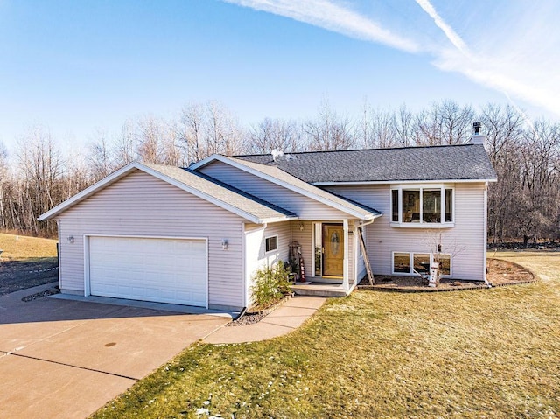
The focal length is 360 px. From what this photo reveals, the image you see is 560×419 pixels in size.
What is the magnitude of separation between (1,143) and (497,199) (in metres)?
49.7

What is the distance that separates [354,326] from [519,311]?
15.4ft

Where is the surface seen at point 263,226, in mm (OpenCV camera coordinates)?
(-471, 509, 10375)

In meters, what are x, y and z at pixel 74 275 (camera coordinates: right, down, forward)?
(-6.51, 2.11, 11.31)

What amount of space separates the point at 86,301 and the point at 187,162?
2492 centimetres

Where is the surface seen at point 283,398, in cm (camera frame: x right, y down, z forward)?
(4, 276, 521)

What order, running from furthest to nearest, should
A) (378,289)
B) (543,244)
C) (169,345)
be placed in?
(543,244) > (378,289) > (169,345)

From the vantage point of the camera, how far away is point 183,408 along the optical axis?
4.92 m

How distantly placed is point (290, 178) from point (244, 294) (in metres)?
6.38

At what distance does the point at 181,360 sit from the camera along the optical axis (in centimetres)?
649

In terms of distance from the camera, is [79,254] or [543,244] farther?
[543,244]

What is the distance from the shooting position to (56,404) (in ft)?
16.6

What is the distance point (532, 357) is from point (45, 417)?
802 cm

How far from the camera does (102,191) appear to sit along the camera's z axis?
10805 mm

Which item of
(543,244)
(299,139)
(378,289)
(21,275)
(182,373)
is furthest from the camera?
(299,139)

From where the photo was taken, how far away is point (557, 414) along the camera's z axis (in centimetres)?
480

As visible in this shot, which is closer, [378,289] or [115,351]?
[115,351]

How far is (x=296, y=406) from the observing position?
5.00 meters

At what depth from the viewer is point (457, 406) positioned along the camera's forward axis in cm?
499

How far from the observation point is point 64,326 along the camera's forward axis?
8375 mm

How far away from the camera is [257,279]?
9.93 metres

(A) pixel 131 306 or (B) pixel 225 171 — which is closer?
(A) pixel 131 306

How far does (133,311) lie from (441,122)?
32.5m
